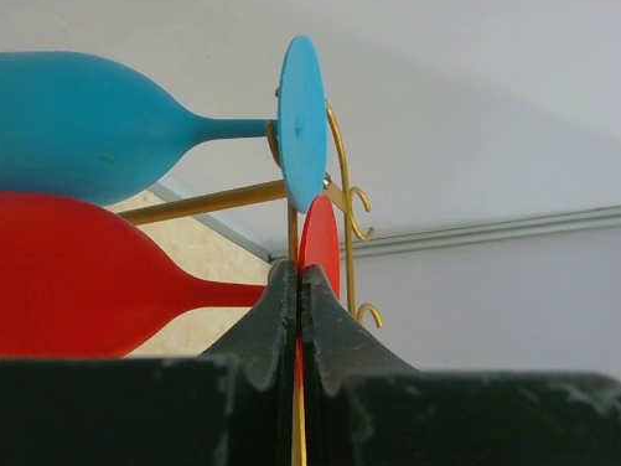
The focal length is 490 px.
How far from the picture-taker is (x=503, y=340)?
36.57 inches

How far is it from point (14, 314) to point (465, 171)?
691 mm

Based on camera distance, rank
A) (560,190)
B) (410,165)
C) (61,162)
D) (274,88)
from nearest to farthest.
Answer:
(61,162) → (274,88) → (410,165) → (560,190)

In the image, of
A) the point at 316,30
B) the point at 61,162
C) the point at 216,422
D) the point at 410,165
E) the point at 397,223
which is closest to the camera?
the point at 216,422

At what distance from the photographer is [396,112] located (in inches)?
22.89

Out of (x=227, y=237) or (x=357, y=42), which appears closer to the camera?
(x=357, y=42)

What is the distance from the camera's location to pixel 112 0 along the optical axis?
393 millimetres

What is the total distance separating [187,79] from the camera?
19.65 inches

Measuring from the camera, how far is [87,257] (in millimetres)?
173

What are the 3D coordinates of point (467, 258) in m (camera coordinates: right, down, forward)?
(0.320, 0.051, 0.995)

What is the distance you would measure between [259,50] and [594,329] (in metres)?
0.783

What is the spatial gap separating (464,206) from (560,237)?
224 millimetres

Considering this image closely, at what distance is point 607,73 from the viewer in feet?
1.721

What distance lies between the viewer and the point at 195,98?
1.742ft

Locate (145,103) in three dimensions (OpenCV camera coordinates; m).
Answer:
(-0.075, -0.059, 0.214)

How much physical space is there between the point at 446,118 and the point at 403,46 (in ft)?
0.516

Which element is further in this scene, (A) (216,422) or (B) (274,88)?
(B) (274,88)

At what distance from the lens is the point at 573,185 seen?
817 mm

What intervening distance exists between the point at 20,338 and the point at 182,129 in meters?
0.107

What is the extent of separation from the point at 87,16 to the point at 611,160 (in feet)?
2.398

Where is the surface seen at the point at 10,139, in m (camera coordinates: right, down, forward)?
(-0.131, -0.041, 0.205)

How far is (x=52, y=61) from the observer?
0.713ft

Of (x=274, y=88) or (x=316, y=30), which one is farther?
(x=274, y=88)
